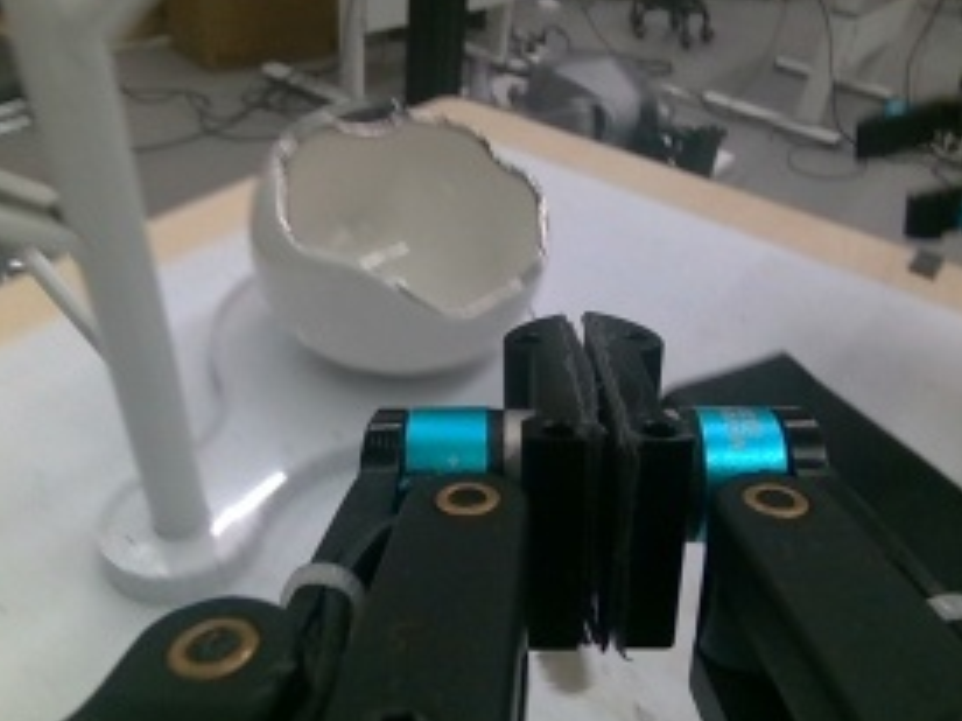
**Question:** Depth estimate for the post at pixel <106, 253>, please. I need it in centimeters.
**Answer:** ~20.6 centimetres

**Question:** Please check if the white egg-shaped bowl at pixel <400, 246>'s width goes beyond 8 centimetres.
**Answer:** yes

**Question:** If you measured straight from the white egg-shaped bowl at pixel <400, 246> to the post at pixel <106, 253> with a ruler, what would you get? I need it in centimeters.
**Answer:** ~20.5 centimetres

